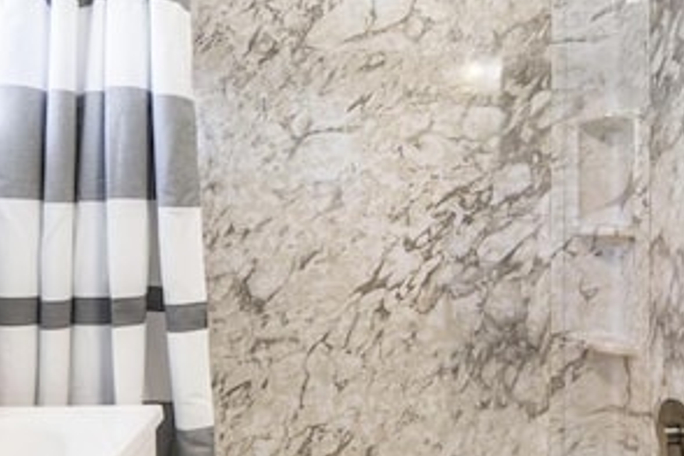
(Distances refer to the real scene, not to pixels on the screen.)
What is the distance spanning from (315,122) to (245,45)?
33cm

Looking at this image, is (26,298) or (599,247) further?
(599,247)

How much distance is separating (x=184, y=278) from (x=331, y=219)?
2.67ft

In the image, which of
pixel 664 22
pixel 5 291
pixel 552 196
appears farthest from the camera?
pixel 552 196

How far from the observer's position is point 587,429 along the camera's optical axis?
191 cm

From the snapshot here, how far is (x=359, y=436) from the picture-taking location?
6.41ft

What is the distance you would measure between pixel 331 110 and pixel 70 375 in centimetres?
108

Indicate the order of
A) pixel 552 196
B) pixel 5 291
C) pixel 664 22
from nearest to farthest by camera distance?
1. pixel 5 291
2. pixel 664 22
3. pixel 552 196

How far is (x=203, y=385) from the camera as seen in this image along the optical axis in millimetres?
1195

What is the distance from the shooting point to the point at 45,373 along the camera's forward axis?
1.16 m

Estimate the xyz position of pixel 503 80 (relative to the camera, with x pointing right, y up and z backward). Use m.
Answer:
(0.50, 0.46, -1.89)

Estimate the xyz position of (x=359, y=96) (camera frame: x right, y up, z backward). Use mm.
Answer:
(57, 411, -1917)

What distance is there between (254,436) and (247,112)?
3.26 ft

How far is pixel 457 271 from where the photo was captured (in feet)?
6.28

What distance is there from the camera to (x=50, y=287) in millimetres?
1143

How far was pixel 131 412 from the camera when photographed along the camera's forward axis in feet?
3.42

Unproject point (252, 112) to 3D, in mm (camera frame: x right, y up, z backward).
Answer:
(-274, 361, -1931)

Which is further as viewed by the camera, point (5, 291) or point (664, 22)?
point (664, 22)

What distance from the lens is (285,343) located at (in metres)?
1.95

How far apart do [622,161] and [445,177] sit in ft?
1.67

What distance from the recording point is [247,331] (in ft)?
6.40

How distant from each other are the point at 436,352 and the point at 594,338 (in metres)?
0.46

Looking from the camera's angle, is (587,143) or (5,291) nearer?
(5,291)
